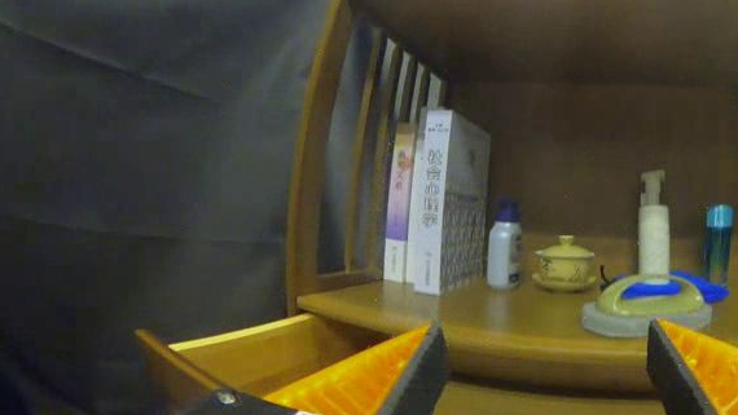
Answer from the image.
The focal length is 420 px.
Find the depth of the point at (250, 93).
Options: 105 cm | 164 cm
105 cm

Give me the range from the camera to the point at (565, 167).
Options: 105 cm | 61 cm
61 cm

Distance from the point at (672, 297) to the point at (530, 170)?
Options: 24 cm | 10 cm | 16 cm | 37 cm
37 cm

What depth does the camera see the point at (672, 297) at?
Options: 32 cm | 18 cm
32 cm

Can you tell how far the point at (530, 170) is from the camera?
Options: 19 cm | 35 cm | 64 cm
64 cm

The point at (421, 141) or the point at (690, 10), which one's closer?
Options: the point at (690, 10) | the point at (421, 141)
the point at (690, 10)

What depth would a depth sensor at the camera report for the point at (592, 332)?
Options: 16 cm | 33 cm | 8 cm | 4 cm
33 cm

